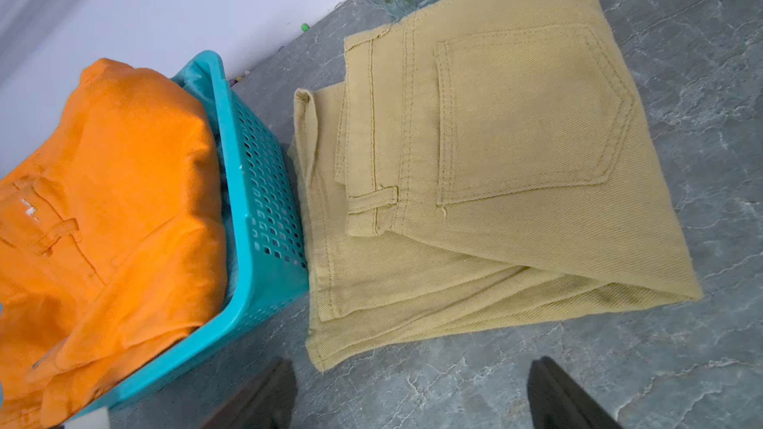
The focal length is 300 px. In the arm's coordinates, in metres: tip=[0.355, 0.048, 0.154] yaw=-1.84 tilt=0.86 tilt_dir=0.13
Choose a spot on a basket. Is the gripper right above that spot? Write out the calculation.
Basket: at (261, 221)
Where the gripper would land: (486, 343)
Gap right in the picture ≈ -0.142 m
Gap up in the picture ≈ 0.078 m
Picture right, in the arm's axes = (cos(yaw), sin(yaw)) = (cos(-1.84), sin(-1.84)) = (-0.266, -0.964)
Picture up, in the arm's axes = (-sin(yaw), cos(yaw)) = (0.964, -0.266)
Move = gap right * picture right + gap up * picture up = -0.142 * (-0.266, -0.964) + 0.078 * (0.964, -0.266) = (0.113, 0.116) m
Goal = tip + move = (0.355, 0.048) + (0.113, 0.116) = (0.468, 0.164) m
Length of the move = sqrt(0.113^2 + 0.116^2) = 0.162 m
Lined up (within 0.02 m)? 0.162 >= 0.02, so no
